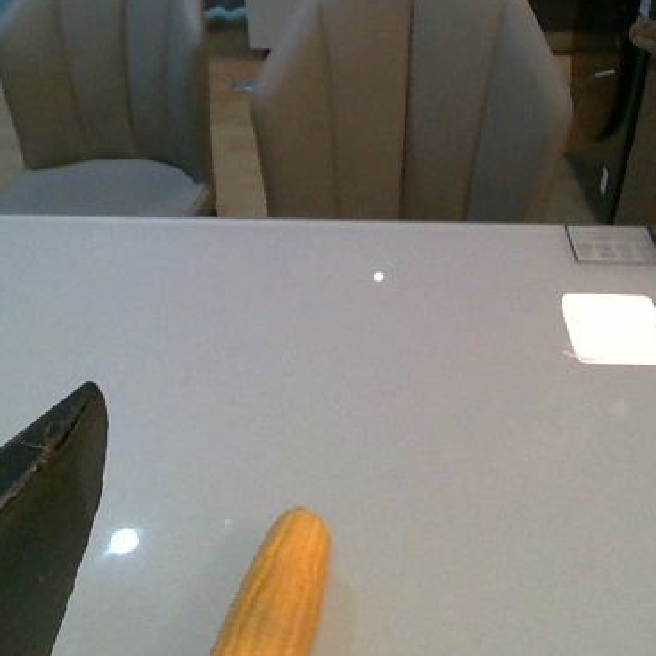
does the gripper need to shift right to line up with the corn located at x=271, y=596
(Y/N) N
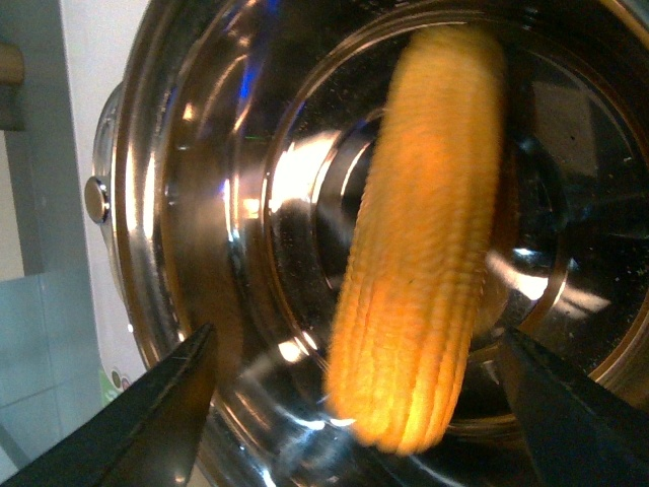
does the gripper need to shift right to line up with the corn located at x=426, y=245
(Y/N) Y
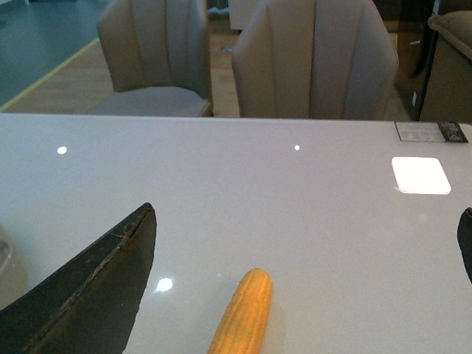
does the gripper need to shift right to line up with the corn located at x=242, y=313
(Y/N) N
